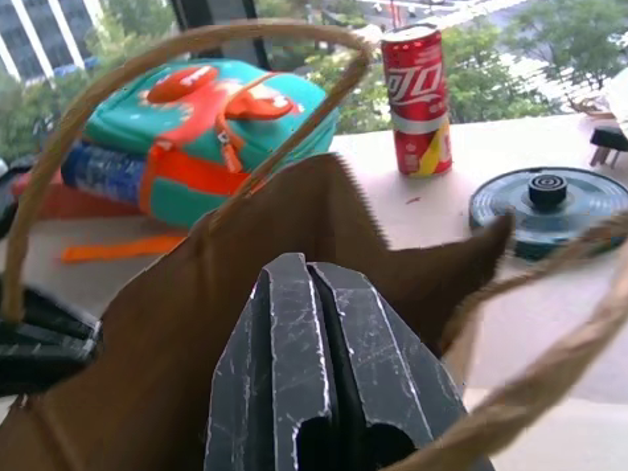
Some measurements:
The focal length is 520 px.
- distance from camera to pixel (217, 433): 2.4 inches.
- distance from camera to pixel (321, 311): 3.1 inches.
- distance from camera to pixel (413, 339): 2.9 inches.
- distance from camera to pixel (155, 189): 19.7 inches.
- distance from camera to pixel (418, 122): 21.1 inches.
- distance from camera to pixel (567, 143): 21.3 inches.
